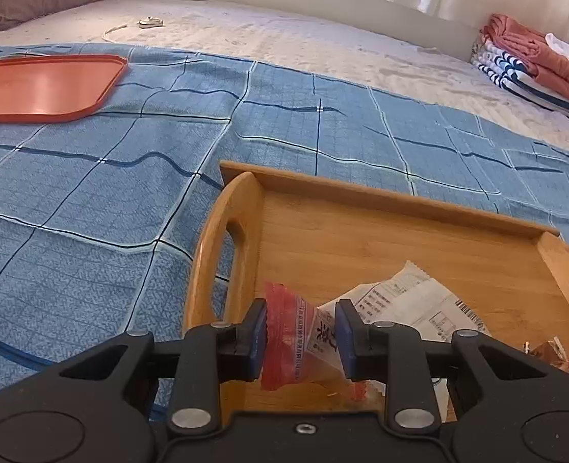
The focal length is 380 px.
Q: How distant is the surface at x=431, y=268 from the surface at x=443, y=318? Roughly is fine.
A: About 0.10 metres.
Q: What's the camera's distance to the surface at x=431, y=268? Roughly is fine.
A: About 0.29 metres.
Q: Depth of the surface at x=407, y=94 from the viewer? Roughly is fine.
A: About 0.72 metres.
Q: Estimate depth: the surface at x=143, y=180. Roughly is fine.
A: About 0.31 metres.
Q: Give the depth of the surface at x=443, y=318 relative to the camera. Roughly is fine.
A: About 0.20 metres.
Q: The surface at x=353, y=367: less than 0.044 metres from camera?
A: No.
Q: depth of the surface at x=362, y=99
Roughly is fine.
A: About 0.61 metres.
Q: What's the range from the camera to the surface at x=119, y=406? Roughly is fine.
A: About 0.06 metres.
